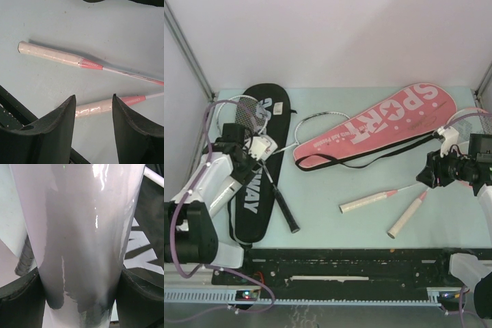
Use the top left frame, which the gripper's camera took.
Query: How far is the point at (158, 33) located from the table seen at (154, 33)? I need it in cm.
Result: Roughly 0.8 cm.
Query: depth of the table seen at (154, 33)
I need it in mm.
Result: Roughly 278 mm.
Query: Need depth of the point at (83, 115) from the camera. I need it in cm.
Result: Roughly 30.9 cm.
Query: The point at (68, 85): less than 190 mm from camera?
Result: No.
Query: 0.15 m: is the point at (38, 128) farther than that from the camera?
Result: No.
